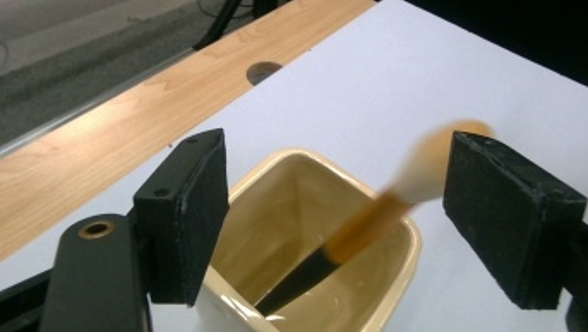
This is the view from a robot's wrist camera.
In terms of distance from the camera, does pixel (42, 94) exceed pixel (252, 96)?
Yes
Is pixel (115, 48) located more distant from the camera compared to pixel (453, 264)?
Yes
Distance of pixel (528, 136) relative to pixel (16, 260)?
45.3 cm
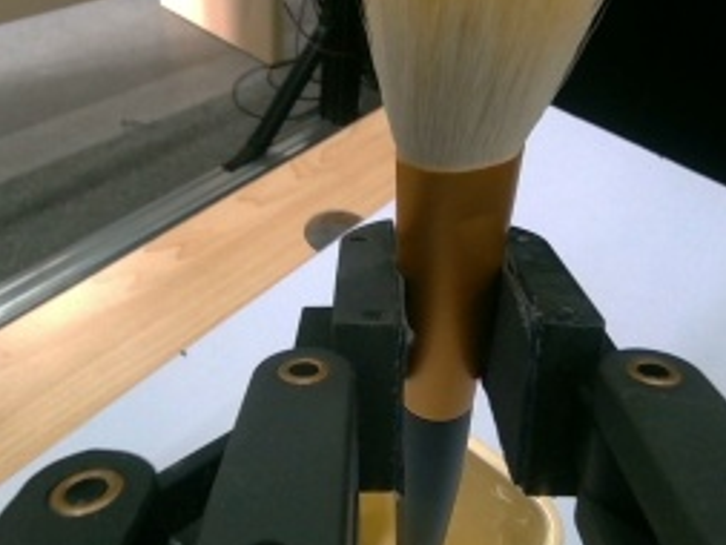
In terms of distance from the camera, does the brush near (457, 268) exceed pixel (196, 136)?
No
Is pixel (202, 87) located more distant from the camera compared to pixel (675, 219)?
Yes
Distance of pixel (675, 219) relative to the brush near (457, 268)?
43.5 cm
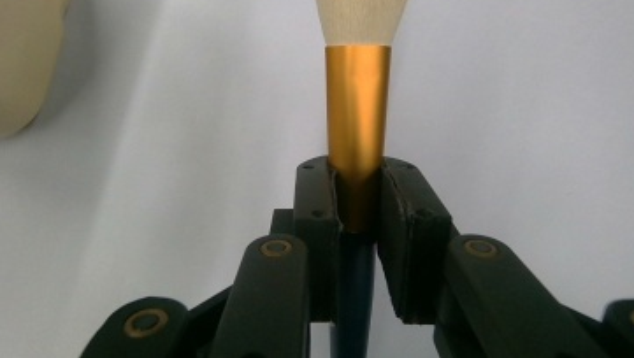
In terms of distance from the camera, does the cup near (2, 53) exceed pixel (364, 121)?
Yes
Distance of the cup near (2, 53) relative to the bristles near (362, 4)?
11.5 cm
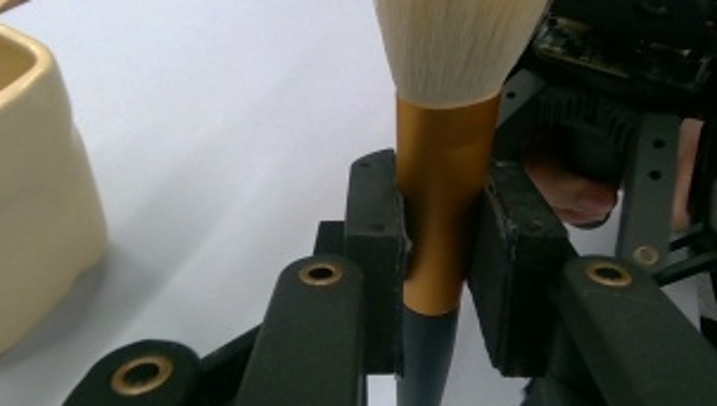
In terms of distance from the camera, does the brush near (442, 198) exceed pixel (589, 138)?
No
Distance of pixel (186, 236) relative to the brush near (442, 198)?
21.0 cm
